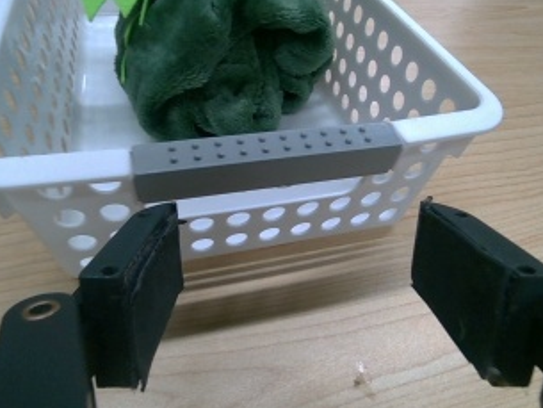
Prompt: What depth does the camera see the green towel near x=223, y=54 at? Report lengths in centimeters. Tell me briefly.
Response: Estimated at 18 centimetres.

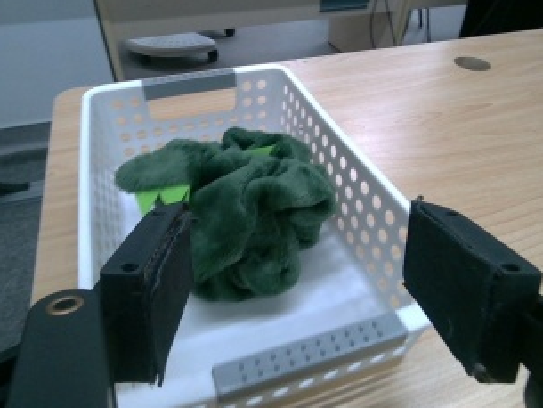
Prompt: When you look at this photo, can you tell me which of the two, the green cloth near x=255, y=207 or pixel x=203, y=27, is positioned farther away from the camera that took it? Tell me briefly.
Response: It's pixel x=203, y=27.

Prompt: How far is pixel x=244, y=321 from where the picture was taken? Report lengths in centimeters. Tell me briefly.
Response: Roughly 24 centimetres from the viewpoint.

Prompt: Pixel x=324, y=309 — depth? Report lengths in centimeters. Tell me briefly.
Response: That's 25 centimetres.

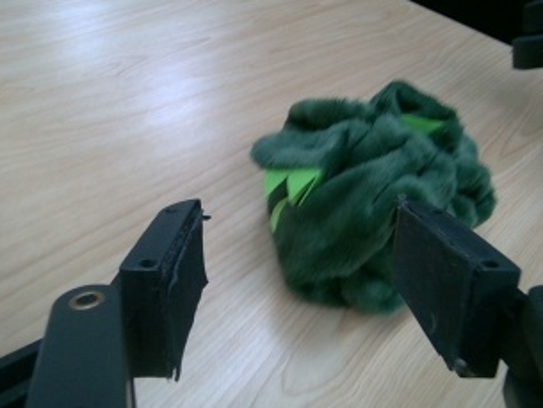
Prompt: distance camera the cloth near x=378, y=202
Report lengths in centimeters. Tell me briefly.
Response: Roughly 16 centimetres.

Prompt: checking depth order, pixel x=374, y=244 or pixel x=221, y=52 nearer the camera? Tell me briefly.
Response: Pixel x=374, y=244 is nearer.

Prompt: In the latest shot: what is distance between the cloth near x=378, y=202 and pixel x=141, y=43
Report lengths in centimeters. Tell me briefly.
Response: Best guess: 30 centimetres.

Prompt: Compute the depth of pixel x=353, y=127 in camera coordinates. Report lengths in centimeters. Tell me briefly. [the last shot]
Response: Approximately 18 centimetres.

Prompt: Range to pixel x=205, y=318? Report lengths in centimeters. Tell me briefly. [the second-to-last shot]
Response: Around 24 centimetres.

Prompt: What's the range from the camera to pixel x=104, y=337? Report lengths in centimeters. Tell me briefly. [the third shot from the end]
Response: Depth: 7 centimetres.

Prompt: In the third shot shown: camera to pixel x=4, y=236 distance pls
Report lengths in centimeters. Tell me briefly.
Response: Its depth is about 20 centimetres.

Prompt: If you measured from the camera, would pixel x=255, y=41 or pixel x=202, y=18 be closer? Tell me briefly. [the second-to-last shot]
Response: Pixel x=202, y=18 is the nearer one.

